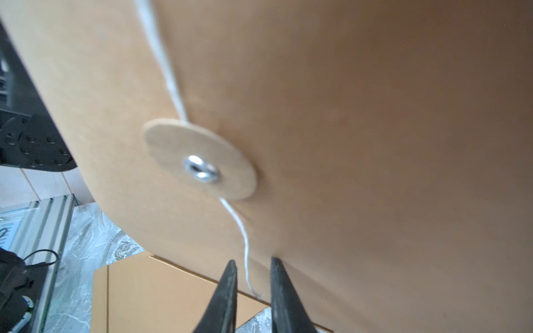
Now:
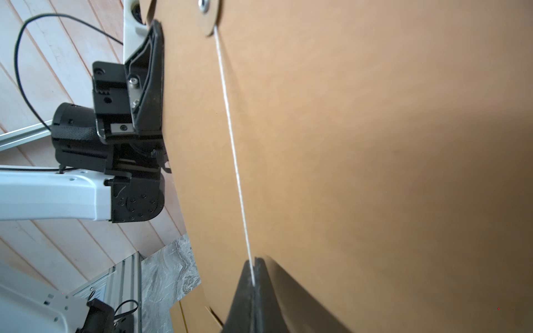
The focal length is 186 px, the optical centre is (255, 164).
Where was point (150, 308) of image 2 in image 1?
[71, 263]
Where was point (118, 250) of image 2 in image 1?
[47, 185]
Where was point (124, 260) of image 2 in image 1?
[53, 198]
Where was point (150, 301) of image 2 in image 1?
[74, 256]
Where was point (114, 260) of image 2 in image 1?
[40, 194]
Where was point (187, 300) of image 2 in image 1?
[115, 266]
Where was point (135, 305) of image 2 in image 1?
[53, 257]
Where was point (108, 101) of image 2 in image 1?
moved
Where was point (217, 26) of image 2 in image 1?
moved
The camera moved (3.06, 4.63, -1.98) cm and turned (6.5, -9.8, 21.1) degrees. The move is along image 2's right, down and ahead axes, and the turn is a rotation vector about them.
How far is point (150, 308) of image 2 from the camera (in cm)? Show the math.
Same point in image 1: (71, 263)
Lens distortion: small, but non-square pixels can throw off triangulation
Estimated depth ≈ 46.4 cm
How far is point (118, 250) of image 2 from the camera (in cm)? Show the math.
Same point in image 1: (47, 185)
Lens distortion: small, but non-square pixels can throw off triangulation
Estimated depth ≈ 61.0 cm
